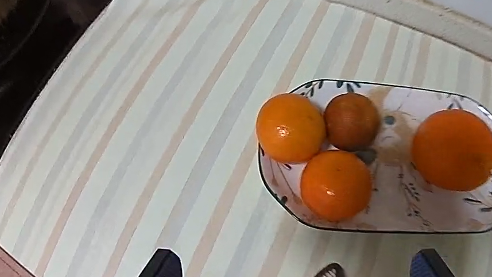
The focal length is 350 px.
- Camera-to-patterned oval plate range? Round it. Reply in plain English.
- It's roughly 12 inches from the lens.
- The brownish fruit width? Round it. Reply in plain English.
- My estimate is 2 inches.
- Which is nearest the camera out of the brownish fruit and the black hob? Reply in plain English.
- Going with the brownish fruit.
